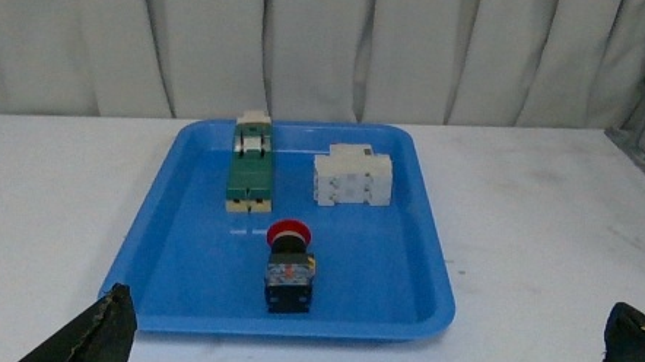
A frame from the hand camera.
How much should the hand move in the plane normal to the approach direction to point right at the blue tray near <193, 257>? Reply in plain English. To center the blue tray near <193, 257> on the tool axis, the gripper moves 10.9 cm left and 25.3 cm down.
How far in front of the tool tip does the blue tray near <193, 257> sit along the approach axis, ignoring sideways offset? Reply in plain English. Moving straight along its axis, the tool tip reaches the level of the blue tray near <193, 257> after 33.4 cm.
